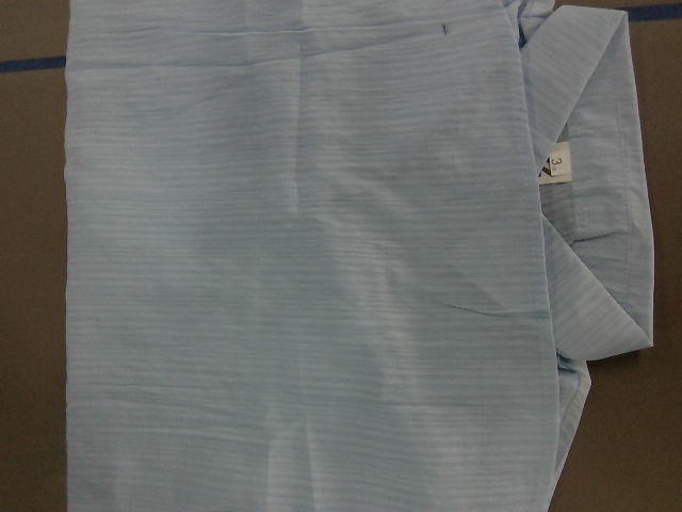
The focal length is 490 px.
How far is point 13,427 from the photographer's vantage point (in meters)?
0.368

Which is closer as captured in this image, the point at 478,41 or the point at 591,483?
the point at 591,483

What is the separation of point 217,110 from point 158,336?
0.165m

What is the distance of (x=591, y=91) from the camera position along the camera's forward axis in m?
0.302

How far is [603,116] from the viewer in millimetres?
299

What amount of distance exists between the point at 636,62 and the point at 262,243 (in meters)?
0.261

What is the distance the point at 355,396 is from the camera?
1.033 feet

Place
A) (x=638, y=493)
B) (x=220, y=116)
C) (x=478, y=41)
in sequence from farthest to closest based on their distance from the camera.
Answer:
(x=220, y=116) > (x=478, y=41) > (x=638, y=493)

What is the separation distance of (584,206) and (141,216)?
0.298 metres

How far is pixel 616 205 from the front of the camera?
0.293 m

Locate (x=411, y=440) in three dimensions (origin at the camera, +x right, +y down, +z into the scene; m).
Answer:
(0.043, 0.114, 0.304)

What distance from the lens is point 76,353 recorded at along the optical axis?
1.174 feet

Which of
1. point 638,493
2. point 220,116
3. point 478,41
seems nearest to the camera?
point 638,493

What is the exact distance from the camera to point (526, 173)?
30.2cm

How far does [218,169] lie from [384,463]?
0.226m

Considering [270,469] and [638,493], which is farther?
[270,469]

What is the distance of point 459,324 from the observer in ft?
1.003

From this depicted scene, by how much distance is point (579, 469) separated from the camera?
284mm

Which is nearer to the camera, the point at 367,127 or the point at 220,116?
the point at 367,127

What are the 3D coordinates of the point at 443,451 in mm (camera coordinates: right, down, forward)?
(62, 120, 300)

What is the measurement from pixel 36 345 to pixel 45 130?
165mm

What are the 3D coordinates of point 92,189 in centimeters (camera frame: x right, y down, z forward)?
(-18.8, -4.9, 36.9)

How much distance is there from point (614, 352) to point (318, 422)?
0.183 m
